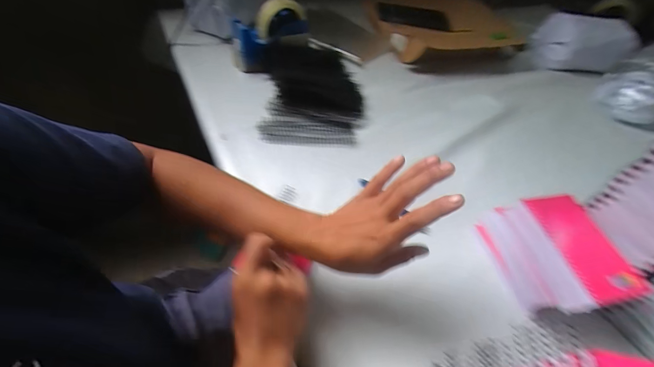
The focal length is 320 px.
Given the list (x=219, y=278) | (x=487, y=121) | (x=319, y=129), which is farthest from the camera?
(x=487, y=121)

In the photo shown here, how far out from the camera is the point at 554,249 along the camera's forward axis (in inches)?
14.21

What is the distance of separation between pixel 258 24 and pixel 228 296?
21.16 inches

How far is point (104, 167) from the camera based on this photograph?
27.7 cm

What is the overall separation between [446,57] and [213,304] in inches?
27.41

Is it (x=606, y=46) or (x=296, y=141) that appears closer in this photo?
(x=296, y=141)

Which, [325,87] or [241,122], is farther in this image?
[325,87]

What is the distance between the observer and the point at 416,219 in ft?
0.92

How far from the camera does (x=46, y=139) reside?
24.3cm

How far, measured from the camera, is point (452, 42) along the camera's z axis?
0.70 metres

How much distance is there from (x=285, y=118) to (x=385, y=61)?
319mm

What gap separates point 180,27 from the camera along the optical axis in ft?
2.43

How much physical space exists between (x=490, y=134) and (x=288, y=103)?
386 millimetres

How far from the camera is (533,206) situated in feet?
1.28

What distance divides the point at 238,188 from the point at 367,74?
473 mm

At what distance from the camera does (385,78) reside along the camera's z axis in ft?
2.29

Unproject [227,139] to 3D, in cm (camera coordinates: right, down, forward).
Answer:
(-16.6, -7.4, 53.1)

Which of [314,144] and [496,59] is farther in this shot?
[496,59]

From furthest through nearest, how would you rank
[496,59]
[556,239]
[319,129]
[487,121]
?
[496,59]
[487,121]
[319,129]
[556,239]

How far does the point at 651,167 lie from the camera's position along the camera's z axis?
32.8cm

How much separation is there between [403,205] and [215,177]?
20.1 cm

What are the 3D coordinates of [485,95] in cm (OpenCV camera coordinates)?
(33.2, -18.5, 66.6)

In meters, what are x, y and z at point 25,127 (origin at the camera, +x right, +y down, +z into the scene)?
(-0.223, -0.041, 0.234)
